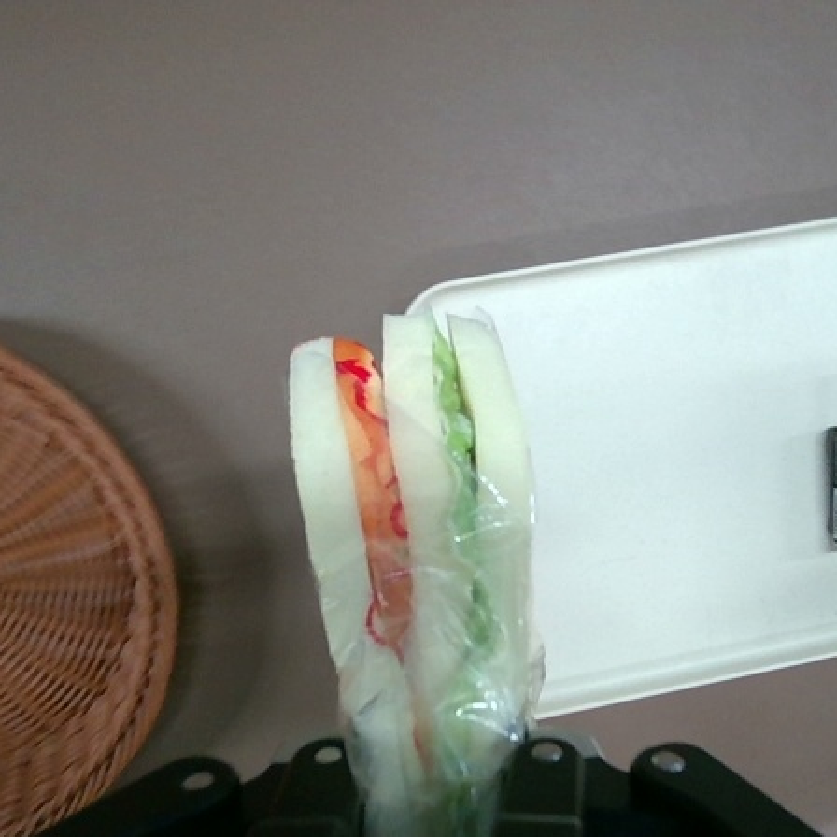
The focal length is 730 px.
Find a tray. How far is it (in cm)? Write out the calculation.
Location: (710, 451)
Edges: (714, 240), (803, 663)
Span in pixels = sqrt((803 - 714)^2 + (663 - 240)^2) = 432 px
True span ≈ 26.9 cm
Depth = focal length * true span / span in pixels = 730 * 26.9 / 432 = 45.5 cm
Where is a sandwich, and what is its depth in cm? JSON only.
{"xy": [413, 559], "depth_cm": 12.1}
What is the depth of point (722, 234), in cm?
42.2
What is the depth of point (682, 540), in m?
0.444
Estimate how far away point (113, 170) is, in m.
0.390
